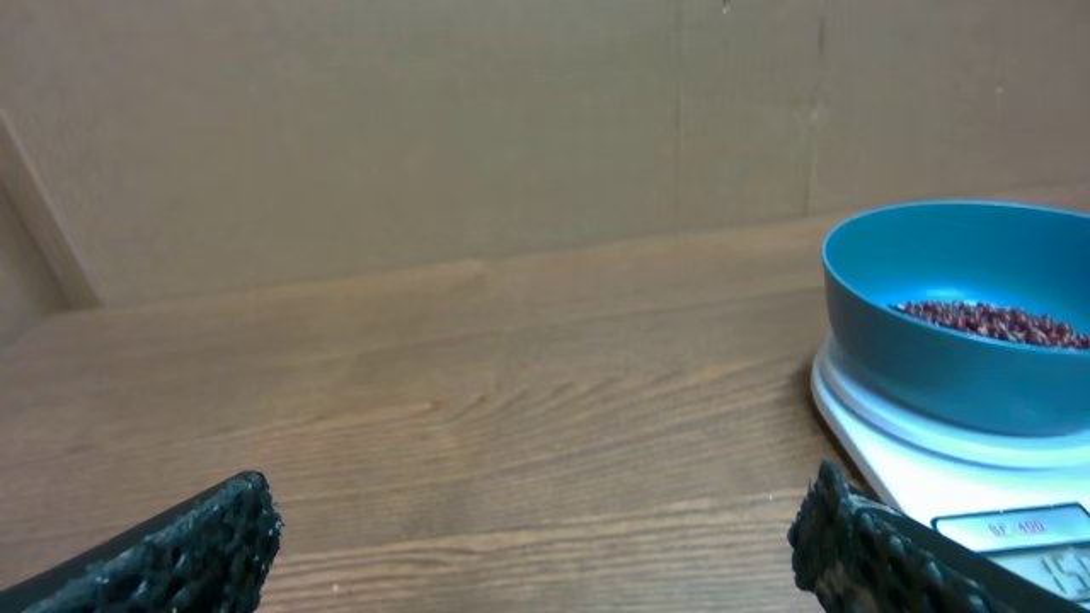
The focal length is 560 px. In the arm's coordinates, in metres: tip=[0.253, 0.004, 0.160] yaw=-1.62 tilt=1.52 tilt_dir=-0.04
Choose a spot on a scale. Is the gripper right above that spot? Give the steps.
Scale: at (901, 452)
Going straight down, the gripper lands: below the picture
Offset right in the picture: about 0.171 m
Offset up in the picture: about 0.147 m
Picture right, in the arm's axes = (cos(yaw), sin(yaw)) = (cos(-1.62), sin(-1.62)) = (-0.049, -0.999)
Picture up, in the arm's axes = (-sin(yaw), cos(yaw)) = (0.999, -0.049)
Move = offset right * picture right + offset up * picture up = 0.171 * (-0.049, -0.999) + 0.147 * (0.999, -0.049) = (0.138, -0.178) m
Goal = tip + move = (0.253, 0.004) + (0.138, -0.178) = (0.391, -0.174) m
Distance to move = sqrt(0.138^2 + (-0.178)^2) = 0.225 m
Lined up (within 0.02 m)? 0.225 >= 0.02, so no
